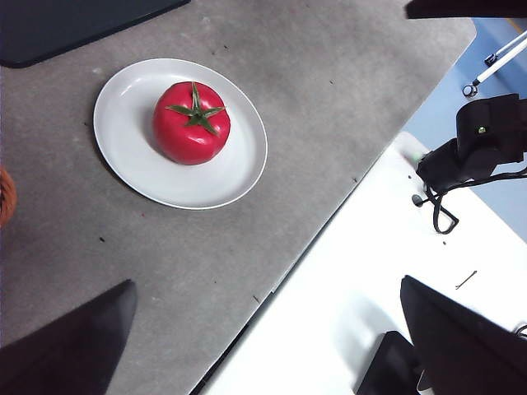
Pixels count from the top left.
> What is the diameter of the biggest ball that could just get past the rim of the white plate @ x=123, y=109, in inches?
6.9 in
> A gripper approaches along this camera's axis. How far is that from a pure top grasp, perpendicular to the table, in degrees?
34°
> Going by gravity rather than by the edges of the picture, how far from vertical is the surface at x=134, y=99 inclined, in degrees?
83°
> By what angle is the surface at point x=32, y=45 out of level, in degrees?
1°
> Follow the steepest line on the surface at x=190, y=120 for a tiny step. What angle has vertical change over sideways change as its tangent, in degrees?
27°
